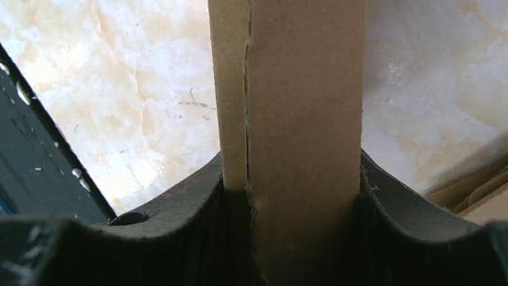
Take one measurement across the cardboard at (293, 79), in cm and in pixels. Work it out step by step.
True span ≈ 3.0 cm
Endpoints: (216, 79), (361, 79)
Span in pixels = 361 - 216 = 145 px
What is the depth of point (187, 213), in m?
0.07
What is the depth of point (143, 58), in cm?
22.7
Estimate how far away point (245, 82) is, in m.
0.08
